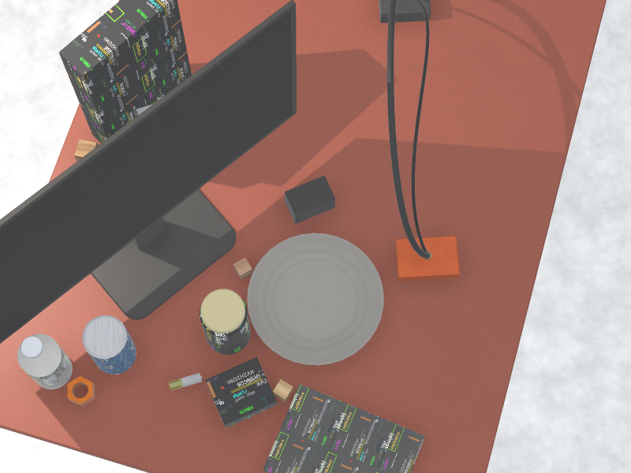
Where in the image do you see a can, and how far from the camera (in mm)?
(109, 344), 1874 mm

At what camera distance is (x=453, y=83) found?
2.141 metres

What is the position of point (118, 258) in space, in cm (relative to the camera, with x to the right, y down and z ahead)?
(-31.3, 3.6, 203.1)

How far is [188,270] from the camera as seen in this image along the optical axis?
6.650 feet

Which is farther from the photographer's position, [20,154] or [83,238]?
[20,154]

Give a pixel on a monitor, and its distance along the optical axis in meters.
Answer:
[150,187], 1.821 meters

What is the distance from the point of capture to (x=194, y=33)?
216.4cm

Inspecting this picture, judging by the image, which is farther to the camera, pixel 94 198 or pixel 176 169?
pixel 176 169

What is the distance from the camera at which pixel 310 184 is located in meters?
2.033

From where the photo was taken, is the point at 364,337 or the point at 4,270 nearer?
the point at 4,270

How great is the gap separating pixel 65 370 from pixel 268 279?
34.3cm

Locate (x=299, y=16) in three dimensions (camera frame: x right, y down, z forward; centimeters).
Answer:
(-2.8, -37.4, 217.6)

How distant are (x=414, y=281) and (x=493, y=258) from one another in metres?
0.134

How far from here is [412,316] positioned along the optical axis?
201.8 centimetres

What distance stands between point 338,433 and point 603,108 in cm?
143.9

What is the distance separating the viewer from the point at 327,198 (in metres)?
2.026

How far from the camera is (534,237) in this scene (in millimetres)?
2060

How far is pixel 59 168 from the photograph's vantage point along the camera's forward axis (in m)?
2.088

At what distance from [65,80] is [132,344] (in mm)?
1299
